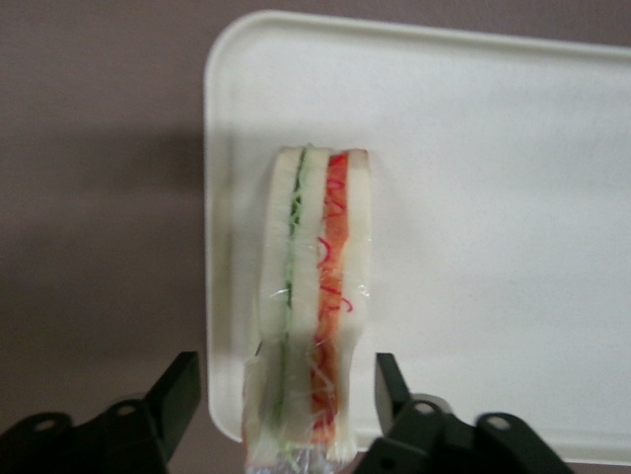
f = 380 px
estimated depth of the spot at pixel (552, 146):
8 inches.
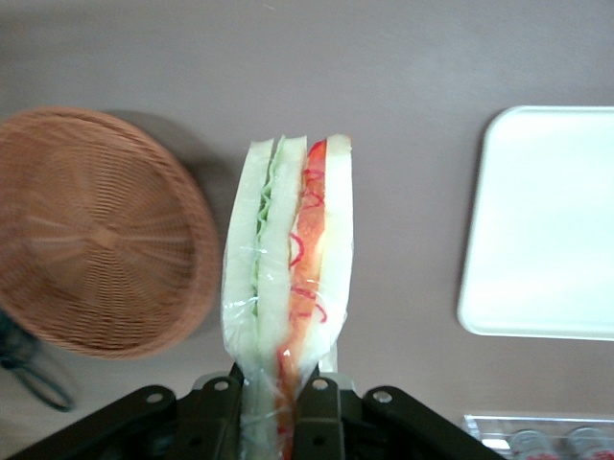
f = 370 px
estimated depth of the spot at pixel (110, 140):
15 inches.
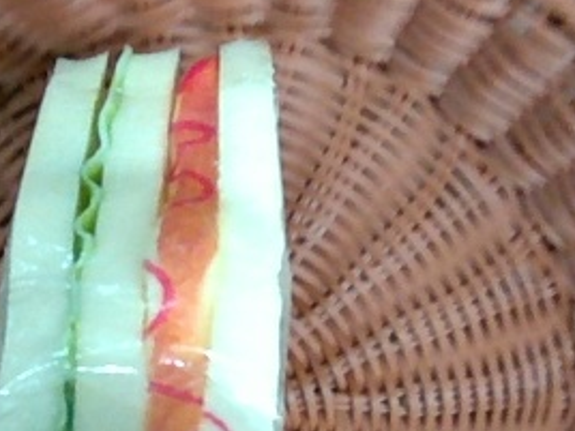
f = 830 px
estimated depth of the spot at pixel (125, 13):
9 inches.
